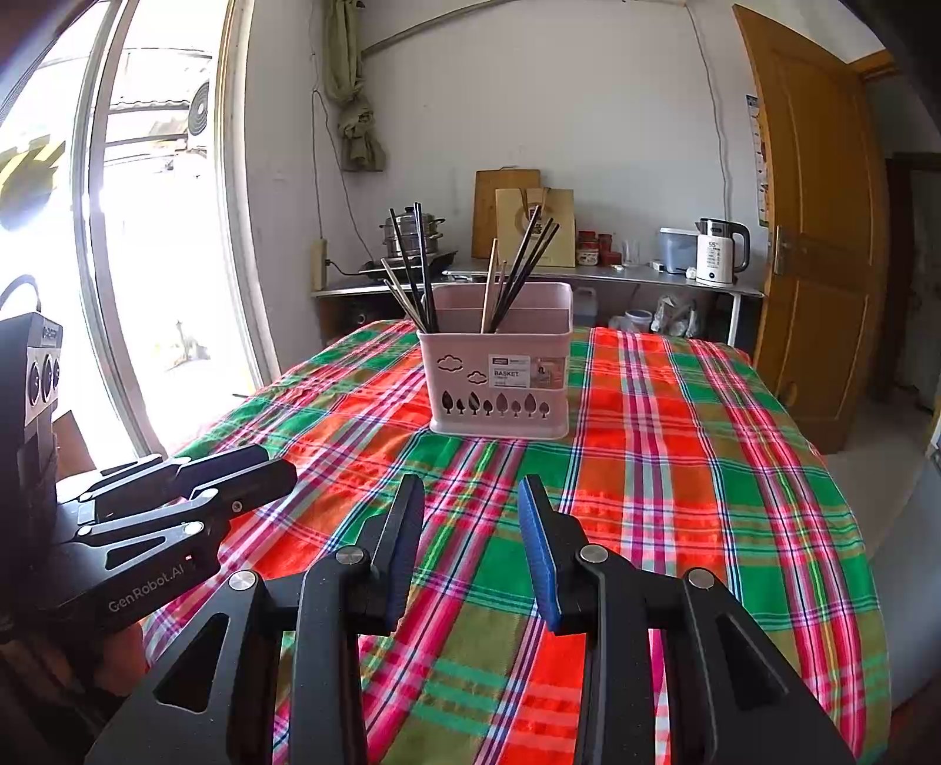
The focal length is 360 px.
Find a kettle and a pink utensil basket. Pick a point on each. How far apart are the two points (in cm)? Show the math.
Kettle: pixel (717, 266), depth ~ 96.7 cm
Pink utensil basket: pixel (504, 383), depth ~ 34.4 cm
Gap across the image ~ 92.3 cm
Depth gap = 96.7 - 34.4 = 62.3 cm
Total distance = sqrt(gap across the image**2 + depth gap**2) = sqrt(92.3**2 + 62.3**2) = 111.4 cm
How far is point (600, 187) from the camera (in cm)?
135.8
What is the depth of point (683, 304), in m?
1.31
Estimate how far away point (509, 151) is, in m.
1.41
